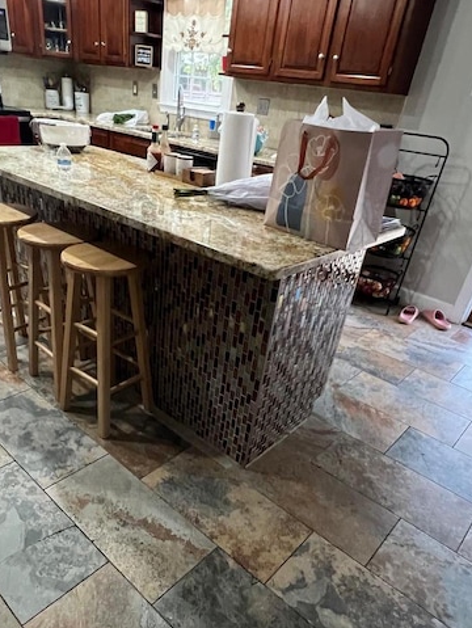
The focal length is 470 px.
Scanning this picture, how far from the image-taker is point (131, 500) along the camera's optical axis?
5.41ft

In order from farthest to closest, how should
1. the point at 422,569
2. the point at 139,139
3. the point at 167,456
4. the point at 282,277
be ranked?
the point at 139,139
the point at 167,456
the point at 422,569
the point at 282,277

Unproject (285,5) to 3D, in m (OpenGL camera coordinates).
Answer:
(0.31, 2.12, -3.71)

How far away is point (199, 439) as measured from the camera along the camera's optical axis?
203 centimetres

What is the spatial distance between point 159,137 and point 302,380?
5.07 feet

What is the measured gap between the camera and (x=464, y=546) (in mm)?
1709

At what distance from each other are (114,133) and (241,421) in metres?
3.87

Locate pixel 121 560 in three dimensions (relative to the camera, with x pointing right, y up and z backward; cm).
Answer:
(-38, -81, -141)

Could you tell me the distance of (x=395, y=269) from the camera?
383 cm

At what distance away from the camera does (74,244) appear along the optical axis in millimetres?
1955

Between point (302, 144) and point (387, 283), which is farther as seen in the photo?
point (387, 283)

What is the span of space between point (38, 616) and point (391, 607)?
108 cm

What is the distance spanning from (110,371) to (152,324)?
31 centimetres

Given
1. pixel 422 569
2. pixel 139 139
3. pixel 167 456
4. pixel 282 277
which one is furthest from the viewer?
pixel 139 139

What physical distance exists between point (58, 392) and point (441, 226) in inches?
115

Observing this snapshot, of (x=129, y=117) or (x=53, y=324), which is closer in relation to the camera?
(x=53, y=324)

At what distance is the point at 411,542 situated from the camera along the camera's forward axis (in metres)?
1.68

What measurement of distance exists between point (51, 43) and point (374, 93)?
3.61 metres

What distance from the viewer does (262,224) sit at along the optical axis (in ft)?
5.71

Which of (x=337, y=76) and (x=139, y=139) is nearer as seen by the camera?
(x=337, y=76)

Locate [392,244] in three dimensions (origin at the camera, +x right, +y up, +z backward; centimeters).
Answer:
(110, 46, -359)

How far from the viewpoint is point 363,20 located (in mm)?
3389

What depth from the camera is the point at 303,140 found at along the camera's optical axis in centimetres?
158
